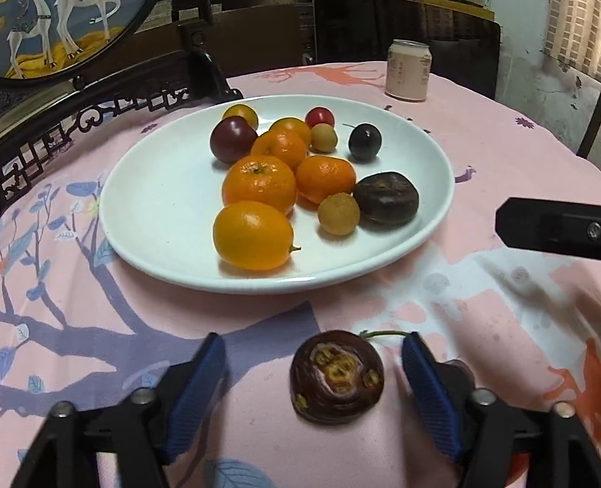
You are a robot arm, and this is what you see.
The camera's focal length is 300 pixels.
- Camera distance of the dark wrinkled passion fruit at pixel (386, 199) (cm)? Just the number.
= 16.8
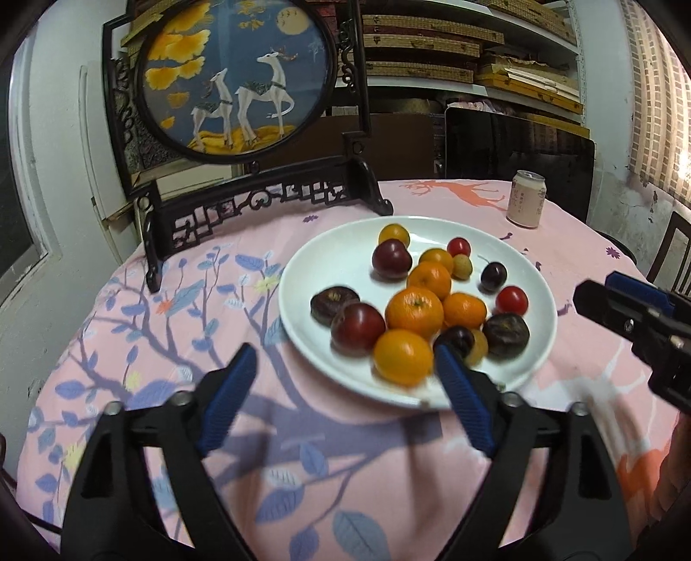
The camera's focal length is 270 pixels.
- Camera distance of the pink drink can at pixel (525, 199) (cm)? Just the number.
= 35.2
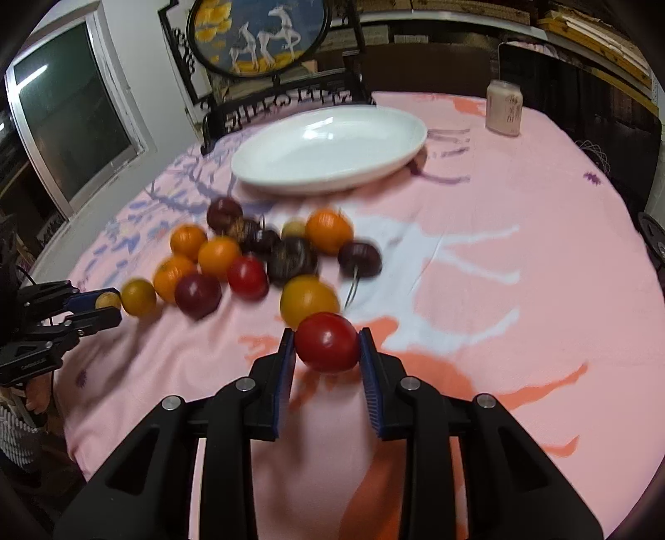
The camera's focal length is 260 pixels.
- Camera distance of pixel (128, 320) (cm)? Just the number.
= 20.2
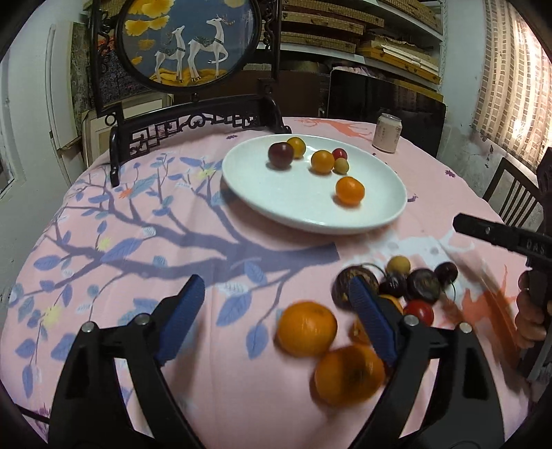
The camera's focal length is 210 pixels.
- Camera distance of the mandarin at pixel (350, 190) (cm)? Just the number.
= 24.6
